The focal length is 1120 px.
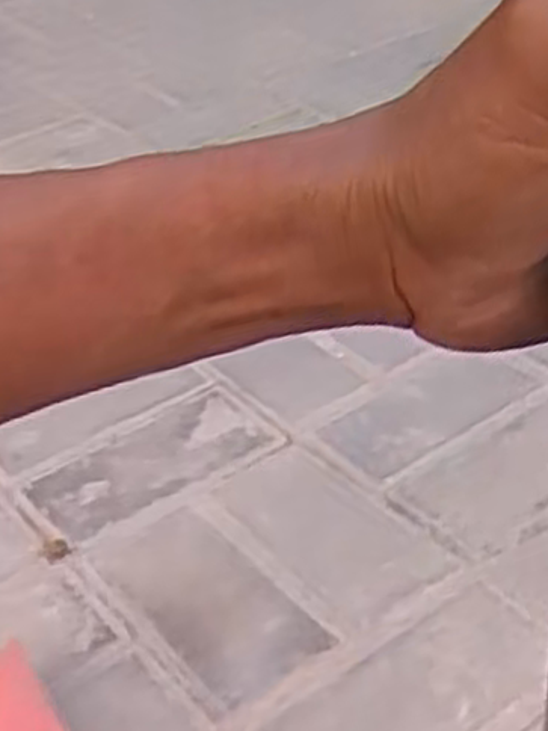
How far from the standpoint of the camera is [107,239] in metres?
0.244

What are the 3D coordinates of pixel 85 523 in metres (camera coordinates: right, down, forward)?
(-0.141, 0.119, 0.849)

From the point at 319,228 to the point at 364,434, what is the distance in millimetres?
688

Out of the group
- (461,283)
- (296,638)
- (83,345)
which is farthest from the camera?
(296,638)

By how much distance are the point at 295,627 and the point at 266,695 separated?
5.8 cm

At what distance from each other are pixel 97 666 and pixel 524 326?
0.559 m

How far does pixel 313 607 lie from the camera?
761 millimetres

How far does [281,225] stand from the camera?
0.237 meters

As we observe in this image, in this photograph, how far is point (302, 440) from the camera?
922mm

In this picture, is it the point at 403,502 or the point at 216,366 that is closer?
the point at 403,502

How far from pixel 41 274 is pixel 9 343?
0.019 metres

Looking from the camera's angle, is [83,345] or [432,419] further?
[432,419]

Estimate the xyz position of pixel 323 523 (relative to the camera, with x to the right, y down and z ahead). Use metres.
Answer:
(0.037, 0.117, 0.830)

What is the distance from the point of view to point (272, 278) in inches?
9.69

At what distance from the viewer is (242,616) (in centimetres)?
75.4

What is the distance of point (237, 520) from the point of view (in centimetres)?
83.6

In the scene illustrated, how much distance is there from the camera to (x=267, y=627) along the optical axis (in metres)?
0.745

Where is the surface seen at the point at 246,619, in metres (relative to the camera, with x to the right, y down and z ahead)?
(-0.018, 0.170, 0.751)

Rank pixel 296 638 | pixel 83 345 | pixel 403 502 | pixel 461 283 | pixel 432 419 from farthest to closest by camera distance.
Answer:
pixel 432 419 → pixel 403 502 → pixel 296 638 → pixel 83 345 → pixel 461 283

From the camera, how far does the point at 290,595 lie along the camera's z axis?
77.1cm

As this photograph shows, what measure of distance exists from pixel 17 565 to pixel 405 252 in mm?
654

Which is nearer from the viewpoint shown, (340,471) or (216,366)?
(340,471)
